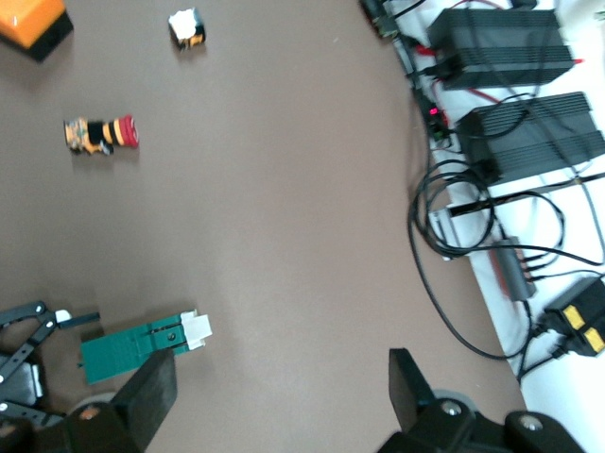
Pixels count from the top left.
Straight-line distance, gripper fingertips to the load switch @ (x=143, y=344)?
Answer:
Around 0.289 metres to the load switch @ (x=143, y=344).
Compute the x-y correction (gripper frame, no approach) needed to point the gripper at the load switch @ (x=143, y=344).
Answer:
Move the gripper 0.162 metres left and 0.093 metres down.
